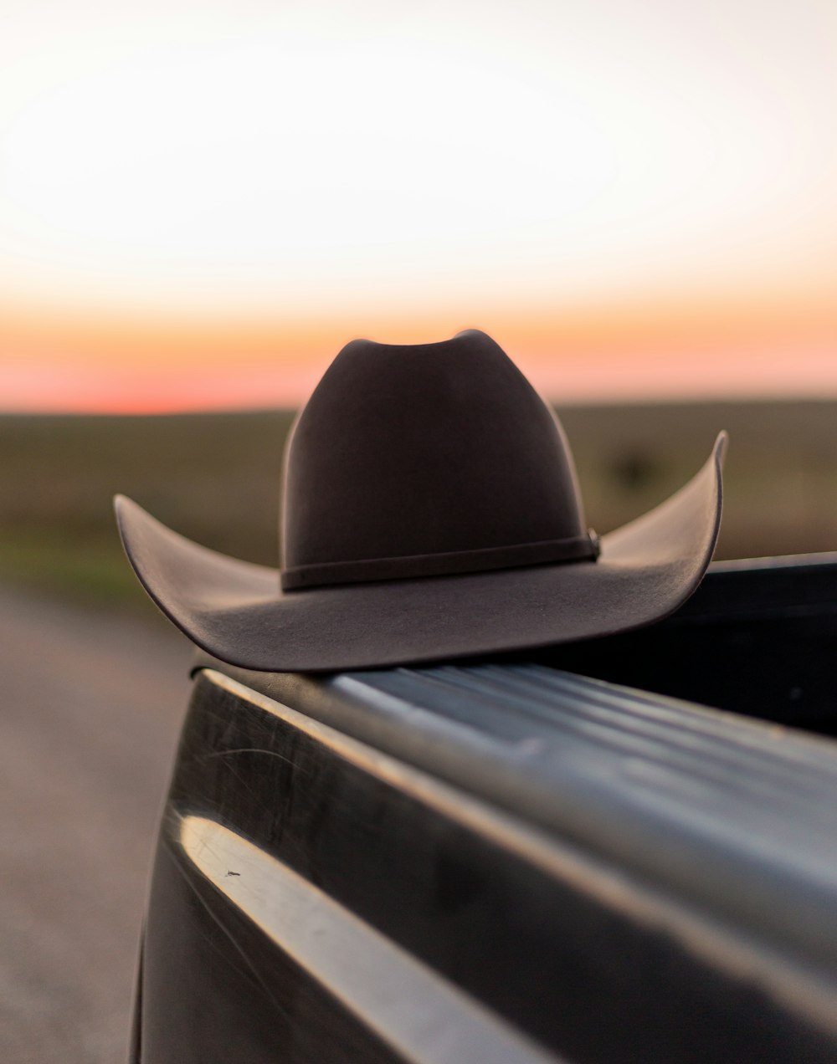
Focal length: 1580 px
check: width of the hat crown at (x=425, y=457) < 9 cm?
nope
